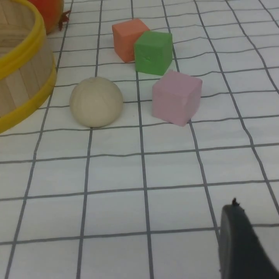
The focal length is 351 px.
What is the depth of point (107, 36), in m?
0.473
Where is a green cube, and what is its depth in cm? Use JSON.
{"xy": [153, 52], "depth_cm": 37.3}
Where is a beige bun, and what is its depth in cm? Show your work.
Position in the image: (96, 102)
Endpoints: (69, 102), (123, 102)
Size in the image = 123 - 69 = 54 px
Actual size ≈ 5.1 cm
Distance = focal length · actual size / size in the image = 351 · 5.1 / 54 = 33.1 cm
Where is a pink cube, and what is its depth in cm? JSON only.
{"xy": [176, 98], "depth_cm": 30.5}
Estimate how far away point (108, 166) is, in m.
0.292
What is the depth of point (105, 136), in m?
0.320
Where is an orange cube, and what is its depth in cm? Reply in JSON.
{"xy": [128, 39], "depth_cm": 39.5}
